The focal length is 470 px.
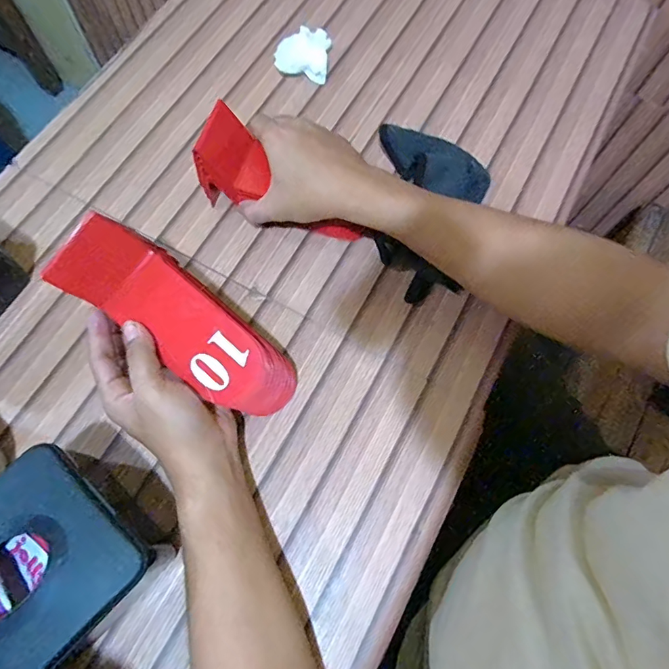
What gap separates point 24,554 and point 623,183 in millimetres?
982

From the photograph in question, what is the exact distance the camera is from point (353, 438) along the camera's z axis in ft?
1.33

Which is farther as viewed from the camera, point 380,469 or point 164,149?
point 164,149

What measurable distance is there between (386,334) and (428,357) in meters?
0.04

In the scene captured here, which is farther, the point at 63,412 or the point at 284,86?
the point at 284,86

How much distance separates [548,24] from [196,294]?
544mm

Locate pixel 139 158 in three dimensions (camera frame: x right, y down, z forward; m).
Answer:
(-0.213, -0.192, 0.514)

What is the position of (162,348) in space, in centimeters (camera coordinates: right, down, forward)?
(-13.1, 1.1, 35.8)

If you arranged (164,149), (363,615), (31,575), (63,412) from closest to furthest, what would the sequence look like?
(31,575) → (363,615) → (63,412) → (164,149)

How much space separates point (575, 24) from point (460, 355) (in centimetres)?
45.3

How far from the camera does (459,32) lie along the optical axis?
0.55 m

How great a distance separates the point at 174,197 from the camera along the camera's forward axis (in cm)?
48.2

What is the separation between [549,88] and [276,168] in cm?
35.4

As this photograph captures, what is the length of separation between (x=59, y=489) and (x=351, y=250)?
315 millimetres

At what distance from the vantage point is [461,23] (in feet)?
1.83

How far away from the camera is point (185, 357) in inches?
14.07

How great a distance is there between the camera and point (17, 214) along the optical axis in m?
0.48

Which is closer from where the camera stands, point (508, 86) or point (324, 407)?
point (324, 407)

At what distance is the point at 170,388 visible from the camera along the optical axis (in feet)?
1.12

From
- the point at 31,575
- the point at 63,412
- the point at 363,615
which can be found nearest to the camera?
the point at 31,575

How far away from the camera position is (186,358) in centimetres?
35.7

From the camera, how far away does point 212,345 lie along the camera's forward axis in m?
0.36

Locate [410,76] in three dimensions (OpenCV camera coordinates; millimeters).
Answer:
(89, -300, 548)
